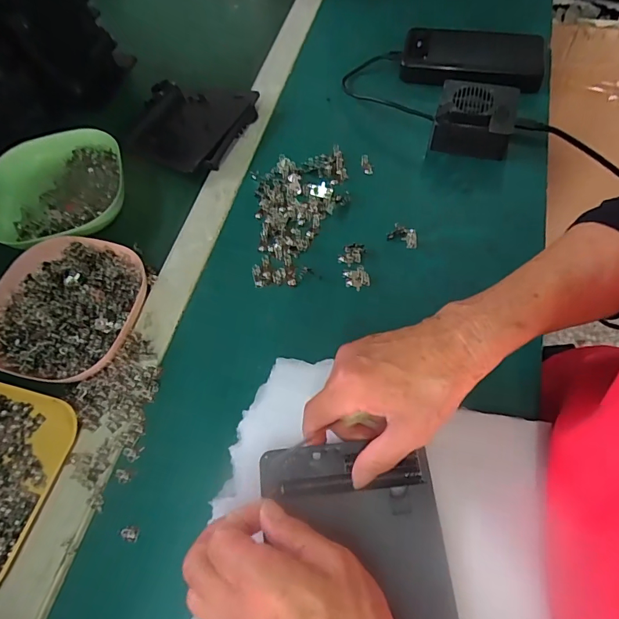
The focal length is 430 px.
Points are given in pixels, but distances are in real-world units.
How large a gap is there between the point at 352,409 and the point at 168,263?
0.780 ft

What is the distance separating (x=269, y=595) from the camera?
196 mm

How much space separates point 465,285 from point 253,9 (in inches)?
20.97

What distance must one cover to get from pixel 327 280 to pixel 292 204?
92 mm

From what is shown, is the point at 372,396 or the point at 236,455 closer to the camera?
the point at 372,396

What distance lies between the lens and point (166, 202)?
443 mm

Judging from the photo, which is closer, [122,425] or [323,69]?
[122,425]

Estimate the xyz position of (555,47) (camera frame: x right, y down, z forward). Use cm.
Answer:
(42.6, -45.3, 74.3)

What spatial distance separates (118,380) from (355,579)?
0.236 metres

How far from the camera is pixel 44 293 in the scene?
1.211ft

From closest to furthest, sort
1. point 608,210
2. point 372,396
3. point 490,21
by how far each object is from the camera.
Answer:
1. point 372,396
2. point 608,210
3. point 490,21

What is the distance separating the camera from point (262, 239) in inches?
16.21

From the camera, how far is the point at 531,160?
1.428 feet

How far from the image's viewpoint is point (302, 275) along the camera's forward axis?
39.0 cm

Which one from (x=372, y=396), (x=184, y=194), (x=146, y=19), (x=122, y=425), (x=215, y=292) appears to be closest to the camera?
(x=372, y=396)

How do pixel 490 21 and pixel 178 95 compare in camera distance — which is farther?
pixel 490 21

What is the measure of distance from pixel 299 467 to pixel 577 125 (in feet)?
2.900

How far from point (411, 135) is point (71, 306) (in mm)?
374

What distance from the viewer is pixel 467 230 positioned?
0.406 m

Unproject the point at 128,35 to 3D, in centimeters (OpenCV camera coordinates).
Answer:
(-26.6, -40.3, 63.0)

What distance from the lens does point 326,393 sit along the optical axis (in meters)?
0.264

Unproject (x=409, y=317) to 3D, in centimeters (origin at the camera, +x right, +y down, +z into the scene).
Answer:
(8.6, 0.7, 37.1)

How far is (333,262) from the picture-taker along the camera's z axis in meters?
0.397
